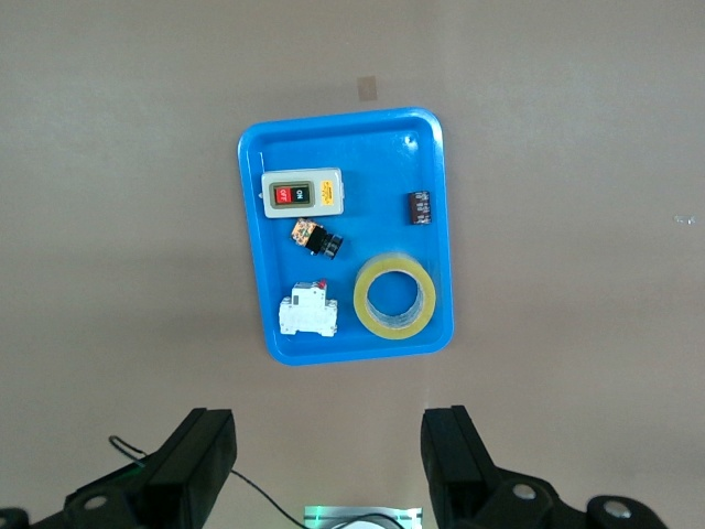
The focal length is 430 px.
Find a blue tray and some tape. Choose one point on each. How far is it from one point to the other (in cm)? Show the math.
Blue tray: at (388, 151), depth ≈ 57.3 cm
Tape: at (392, 327), depth ≈ 58.1 cm
Offset in the image plane ≈ 23.8 cm
Depth offset = 58.1 - 57.3 = 0.8 cm
Distance = sqrt(offset in the image plane^2 + depth offset^2) = sqrt(23.8^2 + 0.8^2) = 23.8 cm
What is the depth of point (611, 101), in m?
0.56
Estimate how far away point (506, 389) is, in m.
0.65
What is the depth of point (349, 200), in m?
0.59
